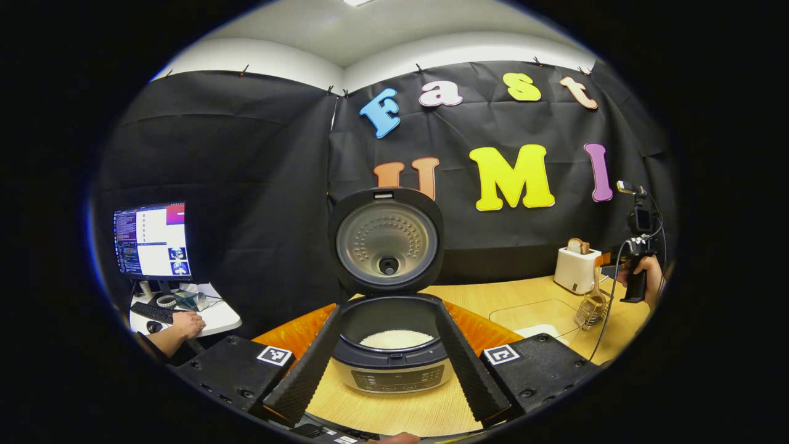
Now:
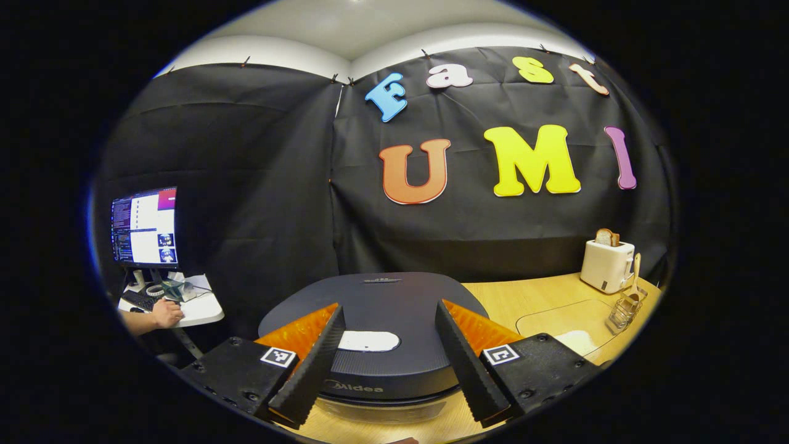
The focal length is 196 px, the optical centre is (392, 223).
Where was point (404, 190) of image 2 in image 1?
hidden
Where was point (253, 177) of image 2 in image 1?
[255, 190]
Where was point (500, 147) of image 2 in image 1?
[483, 166]
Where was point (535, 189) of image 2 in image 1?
[512, 204]
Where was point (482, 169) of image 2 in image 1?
[467, 186]
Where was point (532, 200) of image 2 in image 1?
[509, 213]
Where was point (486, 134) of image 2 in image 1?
[471, 154]
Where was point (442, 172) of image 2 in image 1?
[431, 188]
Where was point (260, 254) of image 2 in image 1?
[264, 263]
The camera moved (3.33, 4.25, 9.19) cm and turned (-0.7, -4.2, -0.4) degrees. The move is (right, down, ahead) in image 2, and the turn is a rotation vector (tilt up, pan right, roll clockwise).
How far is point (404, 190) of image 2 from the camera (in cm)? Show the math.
In image 1: hidden, so can't triangulate
Depth by eye ≈ 75.9 cm
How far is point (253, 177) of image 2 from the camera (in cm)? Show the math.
In image 1: (255, 190)
Lens distortion: too large to triangulate
Depth by eye ≈ 65.0 cm
